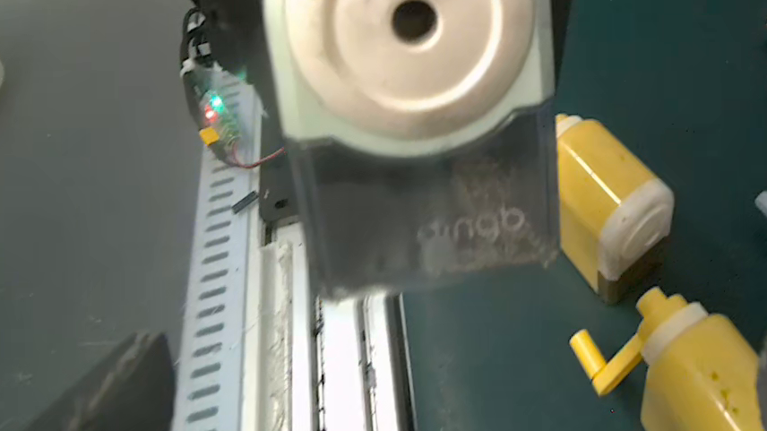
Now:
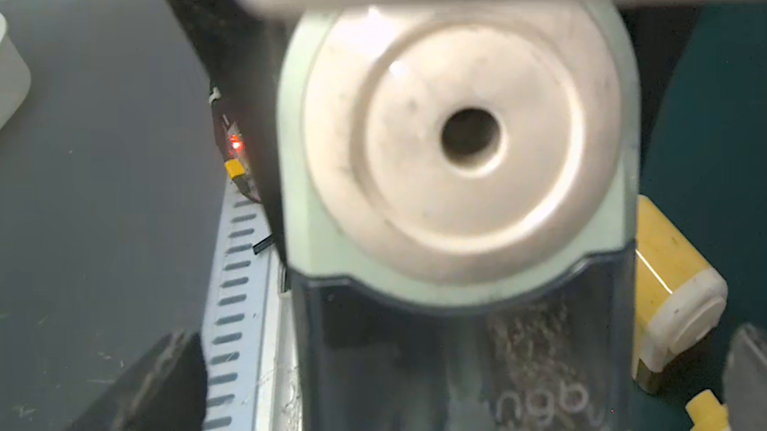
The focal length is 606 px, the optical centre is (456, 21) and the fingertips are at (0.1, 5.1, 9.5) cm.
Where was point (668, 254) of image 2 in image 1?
[616, 168]
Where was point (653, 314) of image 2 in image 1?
[603, 224]
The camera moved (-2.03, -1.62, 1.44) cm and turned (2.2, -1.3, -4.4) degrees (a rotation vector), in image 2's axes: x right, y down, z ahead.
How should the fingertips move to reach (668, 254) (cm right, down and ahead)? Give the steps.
In image 1: (616, 168)
Lens distortion: small
Corrected for the turn = (616, 168) rotated by (-2.2, 1.3, 4.4) degrees = (620, 206)
Parallax in x = 620 − 668 = -48 px
Pixels from centre = 620 − 456 = 164 px
Depth = (focal length × move right − pixels from centre × move ahead) / parallax = (606 × (-2.03) − 164 × 1.44) / (-48) = (-1230.18 − 236.16) / (-48) = -1466.34 / (-48) = 30.5 cm
Right of the camera ≈ 10.7 cm
Down from the camera ≈ 11.0 cm
Offset = (right, down, depth) − fingertips = (10.7, 11.0, 30.5) − (0.1, 5.1, 9.5) = (10.6, 5.9, 21.0) cm
Would the fingertips close on that exact spot? no
